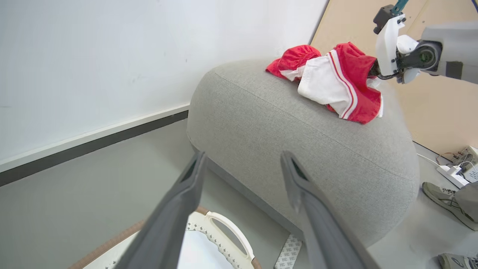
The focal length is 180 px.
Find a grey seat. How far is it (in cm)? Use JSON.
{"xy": [253, 120], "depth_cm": 40.0}
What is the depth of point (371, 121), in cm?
38.6
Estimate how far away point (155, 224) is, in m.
0.064
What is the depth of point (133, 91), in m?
0.563
